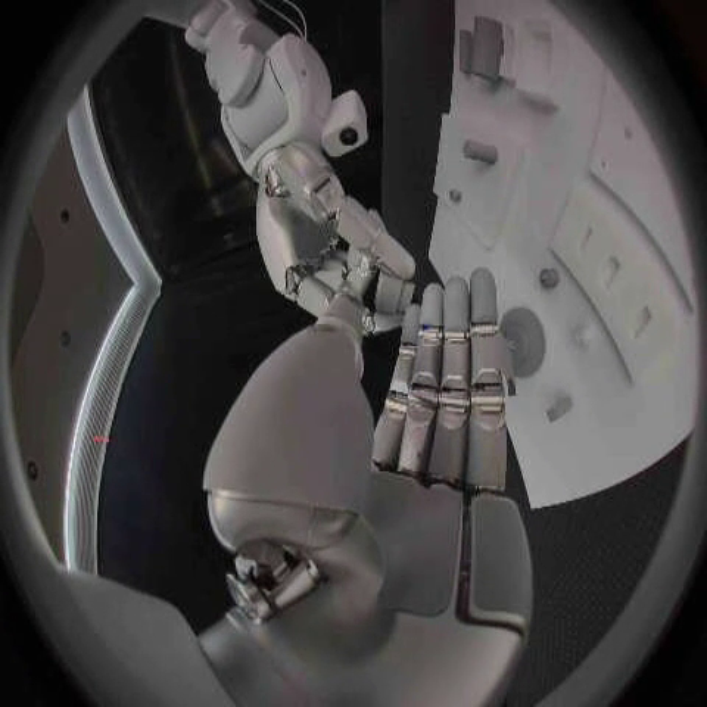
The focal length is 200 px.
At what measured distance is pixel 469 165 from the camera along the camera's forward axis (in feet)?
0.584

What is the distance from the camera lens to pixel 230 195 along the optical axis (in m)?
1.081

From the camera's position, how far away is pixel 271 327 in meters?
0.891

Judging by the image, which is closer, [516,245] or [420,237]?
[516,245]

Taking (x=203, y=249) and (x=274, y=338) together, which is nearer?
(x=274, y=338)

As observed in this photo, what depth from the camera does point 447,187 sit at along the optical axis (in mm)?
234

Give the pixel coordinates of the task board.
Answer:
[589,295]

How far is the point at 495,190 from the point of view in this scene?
153 mm

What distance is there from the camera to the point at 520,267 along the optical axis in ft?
0.517

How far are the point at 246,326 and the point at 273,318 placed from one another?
0.479 ft

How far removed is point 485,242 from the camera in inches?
7.77

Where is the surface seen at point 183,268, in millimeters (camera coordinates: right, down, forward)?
(-1445, -566, 1249)

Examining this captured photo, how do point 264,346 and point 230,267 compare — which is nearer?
point 264,346

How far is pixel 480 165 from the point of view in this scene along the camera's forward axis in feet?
0.525

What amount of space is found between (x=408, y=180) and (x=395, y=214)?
12.8 cm

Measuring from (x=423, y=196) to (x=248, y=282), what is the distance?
108.2 cm

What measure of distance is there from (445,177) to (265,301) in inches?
37.98

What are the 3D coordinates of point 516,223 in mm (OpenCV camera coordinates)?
(161, -105, 147)
